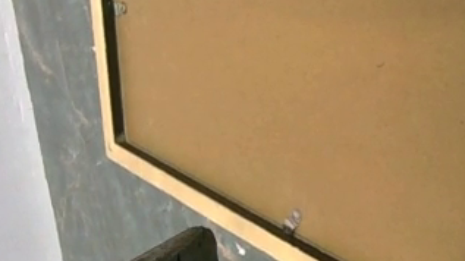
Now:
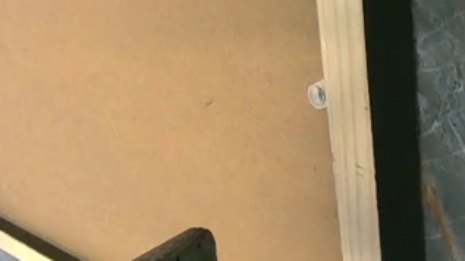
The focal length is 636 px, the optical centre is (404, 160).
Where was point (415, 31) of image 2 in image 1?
out of view
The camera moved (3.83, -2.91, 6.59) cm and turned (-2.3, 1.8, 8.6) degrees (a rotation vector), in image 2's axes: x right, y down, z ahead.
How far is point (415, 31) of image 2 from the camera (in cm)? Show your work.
Match in image 1: out of view, so can't triangulate
Estimated depth ≈ 16.8 cm
